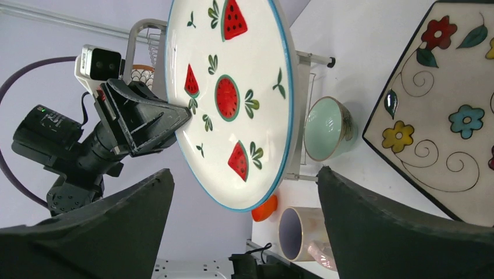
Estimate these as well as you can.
**To narrow the gripper's gap from the red-fruit plate @ (230, 58), is a move to the left or to the right needed?**
Left

**Would the fingers be to the left of the flowered square plate @ (429, 131) in this picture?**
Yes

**Does forward motion of 4 centimeters put the gripper's fingertips on the near side of the point level with the red-fruit plate @ (230, 58)?**
Yes

**does moving the red-fruit plate @ (230, 58) to the flowered square plate @ (429, 131) mean bringing it closer to the camera or farther from the camera?**
Farther

